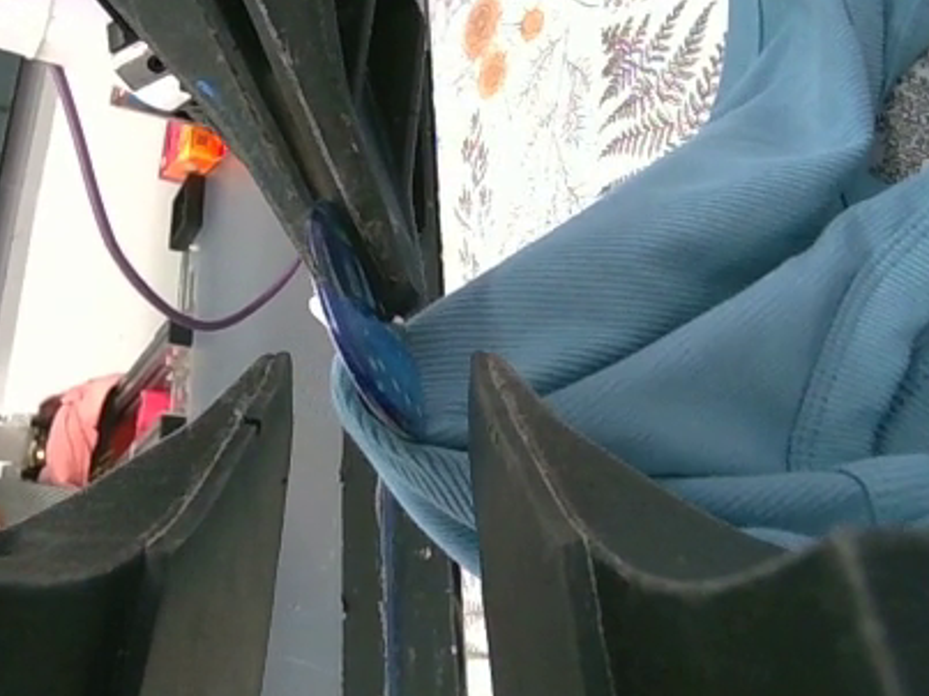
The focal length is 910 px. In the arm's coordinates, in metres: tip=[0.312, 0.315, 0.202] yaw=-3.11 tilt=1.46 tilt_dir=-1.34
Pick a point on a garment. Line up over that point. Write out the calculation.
Garment: at (784, 333)
Where the gripper would land: (896, 467)
Error right in the image ≈ 0.000 m
Error up in the image ≈ 0.028 m
Image right, in the arm's axes = (cos(yaw), sin(yaw)) = (cos(-3.11), sin(-3.11)) = (-1.000, -0.032)
Image up, in the arm's axes = (-sin(yaw), cos(yaw)) = (0.032, -1.000)
Move = error right × image right + error up × image up = 0.000 × (-1.000, -0.032) + 0.028 × (0.032, -1.000) = (0.001, -0.028) m
Target = tip + move = (0.312, 0.315) + (0.001, -0.028) = (0.313, 0.287) m
Length of the move = √(0.001² + (-0.028)²) = 0.028 m
Lined up before the move (within 0.02 m)? 0.028 ≥ 0.02, so no
